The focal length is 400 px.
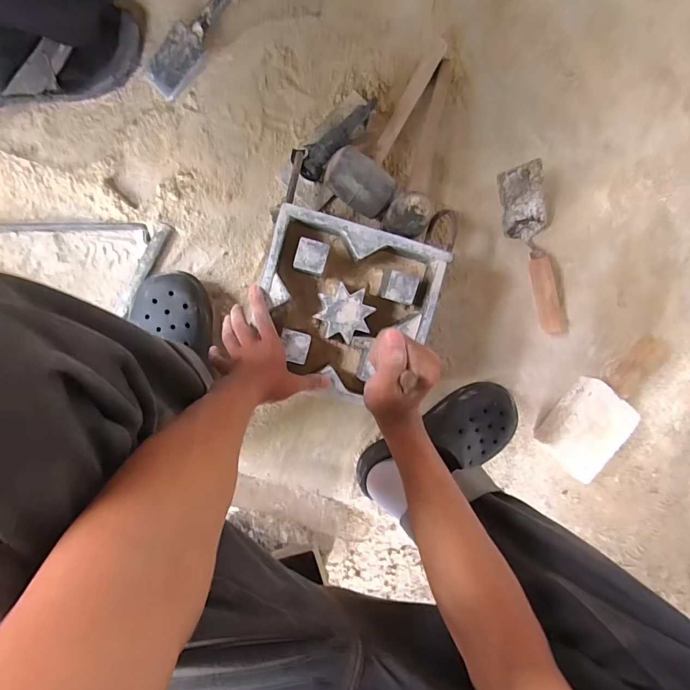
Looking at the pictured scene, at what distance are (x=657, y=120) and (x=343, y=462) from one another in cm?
78.9

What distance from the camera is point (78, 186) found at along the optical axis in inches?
23.42

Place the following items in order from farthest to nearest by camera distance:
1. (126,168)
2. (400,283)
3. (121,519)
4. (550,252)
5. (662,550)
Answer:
(662,550) → (550,252) → (126,168) → (400,283) → (121,519)

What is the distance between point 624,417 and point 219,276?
2.239 ft

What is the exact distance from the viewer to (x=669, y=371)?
0.71m

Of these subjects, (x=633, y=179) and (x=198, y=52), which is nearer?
(x=198, y=52)

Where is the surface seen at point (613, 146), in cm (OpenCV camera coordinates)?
(45.1, -33.2, 67.7)

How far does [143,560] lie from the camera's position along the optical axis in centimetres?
17.1

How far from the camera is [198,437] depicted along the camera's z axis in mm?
250

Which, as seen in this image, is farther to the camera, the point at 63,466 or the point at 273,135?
the point at 273,135

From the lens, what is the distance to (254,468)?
655mm

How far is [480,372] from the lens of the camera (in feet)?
2.23

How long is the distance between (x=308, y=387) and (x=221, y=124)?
16.77 inches

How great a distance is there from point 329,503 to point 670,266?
2.323ft

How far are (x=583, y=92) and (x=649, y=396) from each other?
20.87 inches

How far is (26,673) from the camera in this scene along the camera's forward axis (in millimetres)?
130

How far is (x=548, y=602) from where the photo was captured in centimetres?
42.9

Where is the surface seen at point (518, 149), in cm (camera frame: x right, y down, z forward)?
(28.3, -31.9, 65.8)

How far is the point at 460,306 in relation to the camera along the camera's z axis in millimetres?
677

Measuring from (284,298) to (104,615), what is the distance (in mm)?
398

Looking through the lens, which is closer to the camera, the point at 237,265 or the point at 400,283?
the point at 400,283

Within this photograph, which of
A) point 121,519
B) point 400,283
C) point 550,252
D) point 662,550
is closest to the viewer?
point 121,519

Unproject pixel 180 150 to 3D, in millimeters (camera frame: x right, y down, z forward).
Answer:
(-247, -293, 607)
